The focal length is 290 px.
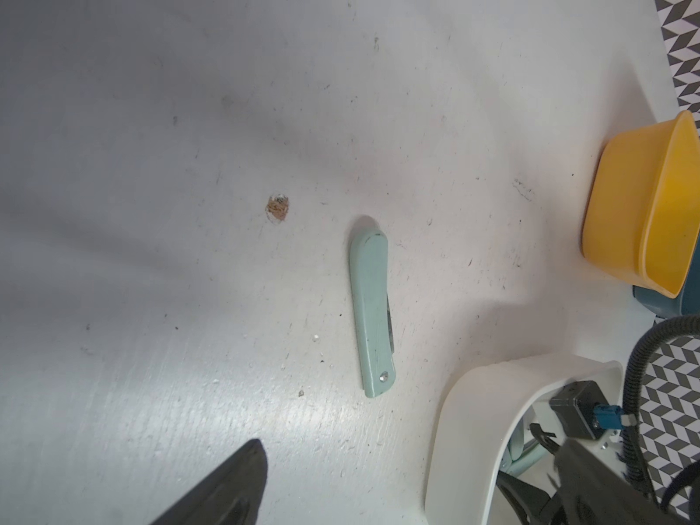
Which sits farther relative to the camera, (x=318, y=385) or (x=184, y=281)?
(x=318, y=385)

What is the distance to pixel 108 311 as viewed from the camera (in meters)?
0.130

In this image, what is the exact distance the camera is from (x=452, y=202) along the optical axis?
0.213m

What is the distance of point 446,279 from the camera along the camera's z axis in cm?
21.9

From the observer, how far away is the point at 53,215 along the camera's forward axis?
0.120 meters

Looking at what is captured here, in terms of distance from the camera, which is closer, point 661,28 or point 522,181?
point 522,181

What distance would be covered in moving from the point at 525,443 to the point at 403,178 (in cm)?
30.1

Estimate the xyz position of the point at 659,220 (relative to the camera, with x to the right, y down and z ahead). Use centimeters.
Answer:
(48.0, -6.3, 39.2)

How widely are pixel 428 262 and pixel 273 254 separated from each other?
109 mm

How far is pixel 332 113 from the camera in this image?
162mm

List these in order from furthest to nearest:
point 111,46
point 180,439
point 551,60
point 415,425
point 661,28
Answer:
point 661,28 → point 551,60 → point 415,425 → point 180,439 → point 111,46

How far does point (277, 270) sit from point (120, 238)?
0.061 m

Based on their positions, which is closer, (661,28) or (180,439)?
(180,439)

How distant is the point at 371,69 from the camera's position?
0.169 metres

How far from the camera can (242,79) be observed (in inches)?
5.57

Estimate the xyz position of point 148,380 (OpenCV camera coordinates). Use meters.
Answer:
(-0.084, 0.048, 0.139)

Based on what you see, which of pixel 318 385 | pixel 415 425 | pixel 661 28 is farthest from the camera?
pixel 661 28

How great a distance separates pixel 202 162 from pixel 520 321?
294 millimetres

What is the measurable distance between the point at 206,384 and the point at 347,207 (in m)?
0.110

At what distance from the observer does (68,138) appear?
4.73 inches

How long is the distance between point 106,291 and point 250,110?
0.091 m

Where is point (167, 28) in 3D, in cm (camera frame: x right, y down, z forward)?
(-6.7, -8.3, 12.8)

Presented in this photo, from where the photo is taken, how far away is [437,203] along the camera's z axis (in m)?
0.206
